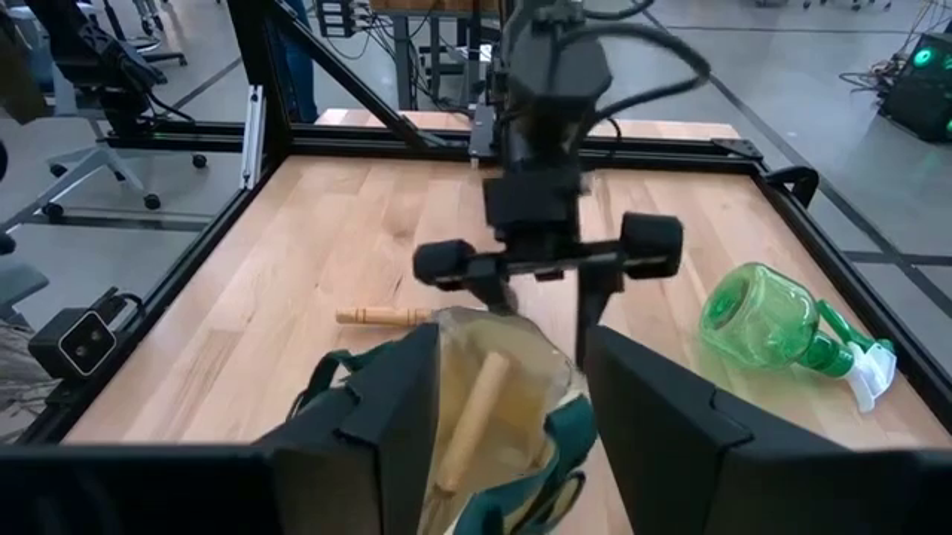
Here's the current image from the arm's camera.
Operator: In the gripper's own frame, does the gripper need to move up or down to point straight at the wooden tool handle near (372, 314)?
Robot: Down
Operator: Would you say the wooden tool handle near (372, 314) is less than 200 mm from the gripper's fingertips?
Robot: No
